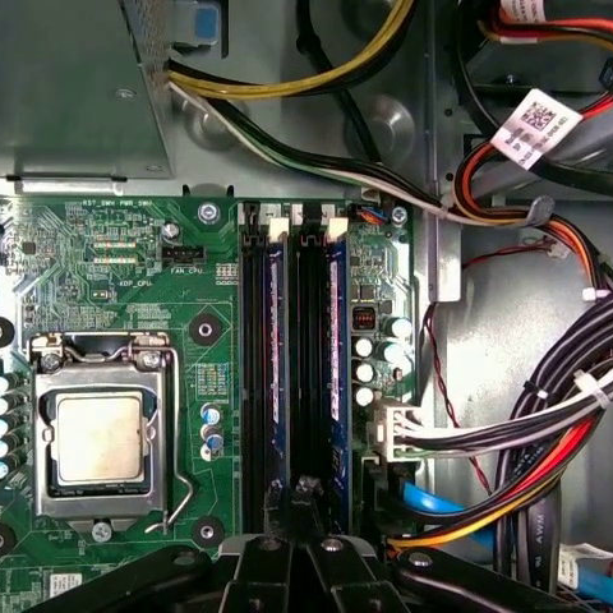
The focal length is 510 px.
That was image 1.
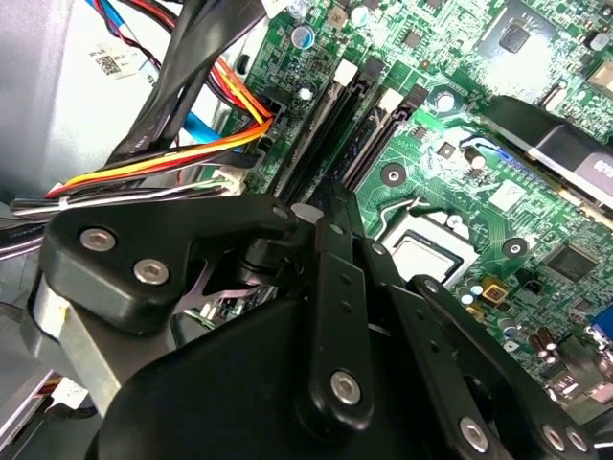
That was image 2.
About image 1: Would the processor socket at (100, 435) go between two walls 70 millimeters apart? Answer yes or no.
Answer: Yes.
